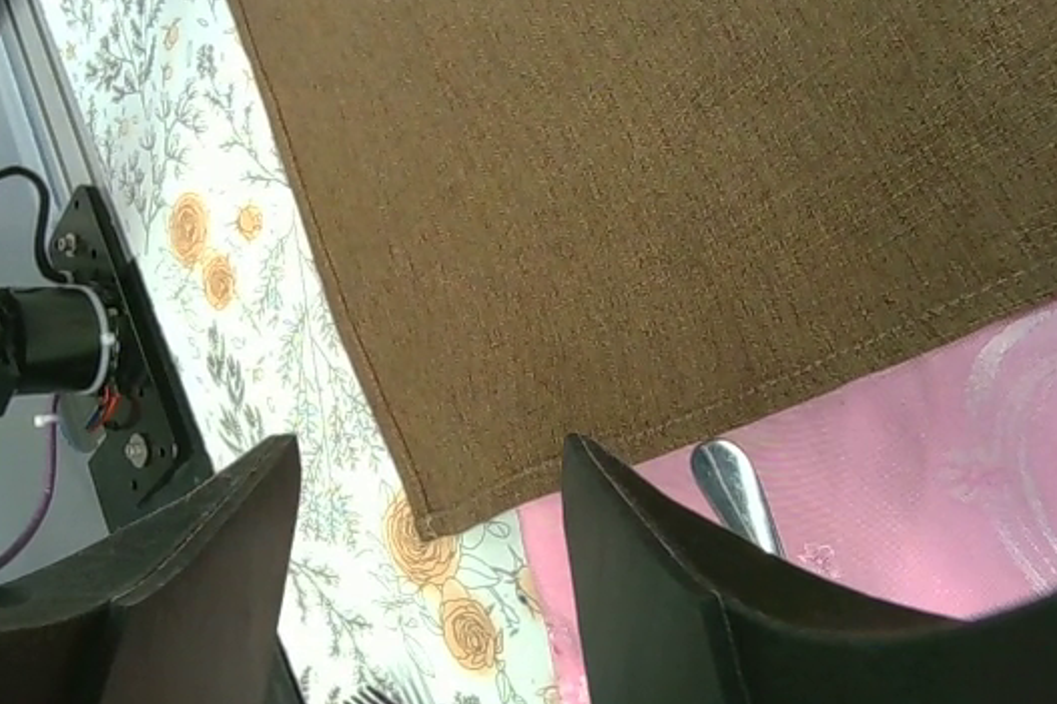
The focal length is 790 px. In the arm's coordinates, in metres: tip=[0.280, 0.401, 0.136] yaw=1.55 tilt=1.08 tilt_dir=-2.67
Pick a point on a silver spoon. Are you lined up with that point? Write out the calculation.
Silver spoon: pixel (727, 480)
Where the gripper would land, going straight down: (681, 420)
Offset right in the image: about 0.011 m
Offset up in the image: about -0.017 m
Image right, in the arm's axes = (cos(yaw), sin(yaw)) = (cos(1.55), sin(1.55)) = (0.021, 1.000)
Image up, in the arm's axes = (-sin(yaw), cos(yaw)) = (-1.000, 0.021)
Move = offset right * image right + offset up * image up = 0.011 * (0.021, 1.000) + (-0.017) * (-1.000, 0.021) = (0.017, 0.011) m
Target = tip + move = (0.280, 0.401) + (0.017, 0.011) = (0.297, 0.412) m
Distance to move = sqrt(0.017^2 + 0.011^2) = 0.02025 m
Lined up (within 0.02 m)? 0.02025 >= 0.02, so no
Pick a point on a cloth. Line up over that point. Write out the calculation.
Cloth: pixel (923, 490)
Where the gripper would land, going straight down: (681, 420)
Offset right in the image: about 0.061 m
Offset up in the image: about -0.015 m
Image right, in the arm's axes = (cos(yaw), sin(yaw)) = (cos(1.55), sin(1.55)) = (0.021, 1.000)
Image up, in the arm's axes = (-sin(yaw), cos(yaw)) = (-1.000, 0.021)
Move = offset right * image right + offset up * image up = 0.061 * (0.021, 1.000) + (-0.015) * (-1.000, 0.021) = (0.016, 0.061) m
Target = tip + move = (0.280, 0.401) + (0.016, 0.061) = (0.296, 0.462) m
Distance to move = sqrt(0.016^2 + 0.061^2) = 0.063 m
Already lined up (within 0.02 m)? 0.063 >= 0.02, so no
